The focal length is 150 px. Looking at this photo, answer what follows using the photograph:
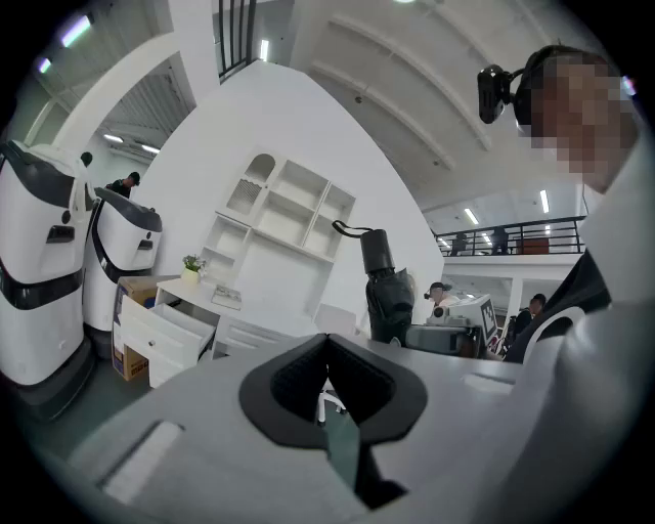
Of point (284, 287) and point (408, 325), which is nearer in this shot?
point (408, 325)

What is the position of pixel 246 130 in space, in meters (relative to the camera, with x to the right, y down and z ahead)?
(-0.867, -1.375, 1.233)

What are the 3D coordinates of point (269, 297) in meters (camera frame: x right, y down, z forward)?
(-0.528, 0.337, 1.326)

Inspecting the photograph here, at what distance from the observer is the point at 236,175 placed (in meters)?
1.014

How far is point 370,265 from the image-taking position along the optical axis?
0.186 meters

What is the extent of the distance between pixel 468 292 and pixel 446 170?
14.352 ft

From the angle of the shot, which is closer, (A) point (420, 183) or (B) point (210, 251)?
(B) point (210, 251)

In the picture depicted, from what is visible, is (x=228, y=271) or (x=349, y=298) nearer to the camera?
(x=228, y=271)

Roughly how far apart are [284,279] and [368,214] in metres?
1.161

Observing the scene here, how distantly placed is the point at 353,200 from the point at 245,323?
4.339 ft

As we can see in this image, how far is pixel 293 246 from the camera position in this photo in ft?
3.969

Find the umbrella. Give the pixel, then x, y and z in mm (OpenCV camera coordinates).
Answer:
(383, 291), at (64, 36, 171)

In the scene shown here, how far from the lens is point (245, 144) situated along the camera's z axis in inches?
48.69

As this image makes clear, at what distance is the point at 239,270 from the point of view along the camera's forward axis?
4.029 feet

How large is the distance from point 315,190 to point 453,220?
541.5 cm

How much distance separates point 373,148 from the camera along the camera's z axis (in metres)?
1.774

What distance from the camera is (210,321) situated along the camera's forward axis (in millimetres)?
972

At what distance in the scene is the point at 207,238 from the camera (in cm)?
96.3
